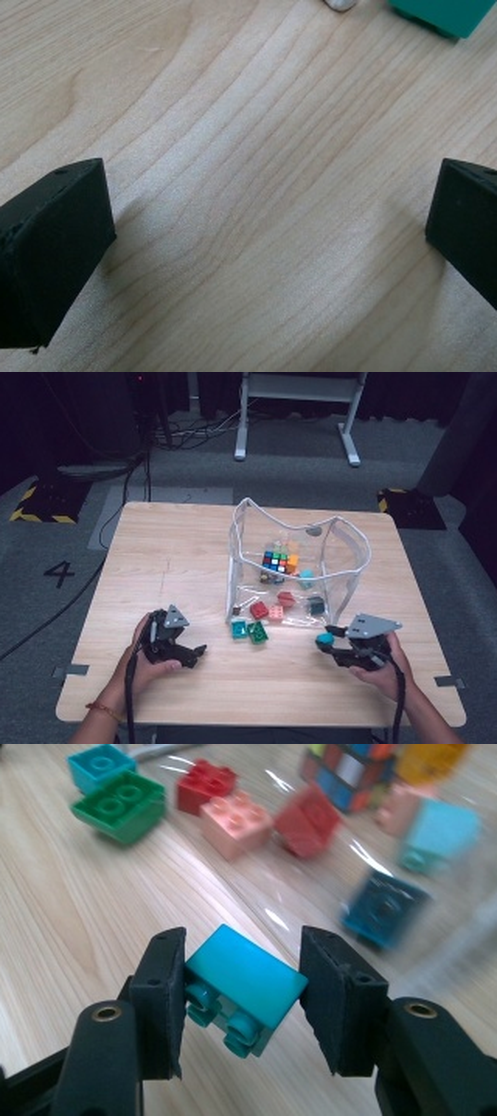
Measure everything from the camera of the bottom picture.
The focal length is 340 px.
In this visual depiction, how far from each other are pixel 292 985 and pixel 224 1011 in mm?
20

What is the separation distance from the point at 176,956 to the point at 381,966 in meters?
0.130

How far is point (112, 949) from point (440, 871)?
20.8cm

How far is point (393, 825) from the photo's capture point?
0.239 metres

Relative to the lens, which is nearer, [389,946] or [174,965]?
[174,965]

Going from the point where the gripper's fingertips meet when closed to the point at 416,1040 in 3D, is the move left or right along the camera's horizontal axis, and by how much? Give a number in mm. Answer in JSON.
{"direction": "right", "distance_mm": 32}

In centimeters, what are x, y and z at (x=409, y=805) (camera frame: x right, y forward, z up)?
(10.1, 22.5, 7.9)

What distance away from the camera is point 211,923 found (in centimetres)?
17.9

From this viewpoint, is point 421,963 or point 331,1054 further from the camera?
point 421,963

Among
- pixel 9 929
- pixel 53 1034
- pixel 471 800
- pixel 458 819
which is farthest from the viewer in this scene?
pixel 471 800

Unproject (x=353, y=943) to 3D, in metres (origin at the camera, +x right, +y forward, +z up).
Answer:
(0.055, 0.188, -0.007)

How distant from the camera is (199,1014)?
3.70 inches

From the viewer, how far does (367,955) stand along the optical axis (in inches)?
7.25

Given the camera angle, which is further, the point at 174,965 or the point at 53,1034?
the point at 53,1034

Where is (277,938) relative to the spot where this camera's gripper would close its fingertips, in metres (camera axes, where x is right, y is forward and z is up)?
(0.017, 0.068, 0.002)

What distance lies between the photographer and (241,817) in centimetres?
19.4

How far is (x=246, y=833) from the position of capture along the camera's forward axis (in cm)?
19.3

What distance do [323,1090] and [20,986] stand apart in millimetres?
139

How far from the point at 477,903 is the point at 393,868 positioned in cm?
5.2

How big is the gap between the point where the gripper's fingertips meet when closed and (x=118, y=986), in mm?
72

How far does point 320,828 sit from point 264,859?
1.46 inches

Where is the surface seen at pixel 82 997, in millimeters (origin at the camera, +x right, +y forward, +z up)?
(-74, 145, -30)

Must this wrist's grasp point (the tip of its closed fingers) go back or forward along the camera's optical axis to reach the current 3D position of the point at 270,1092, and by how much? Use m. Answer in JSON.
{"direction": "forward", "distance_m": 0.025}

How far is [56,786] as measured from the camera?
0.220 meters

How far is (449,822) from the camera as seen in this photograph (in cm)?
21.0

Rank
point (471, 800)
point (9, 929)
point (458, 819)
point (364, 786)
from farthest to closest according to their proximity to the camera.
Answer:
point (471, 800) > point (364, 786) > point (458, 819) > point (9, 929)

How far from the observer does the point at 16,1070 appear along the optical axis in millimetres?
124
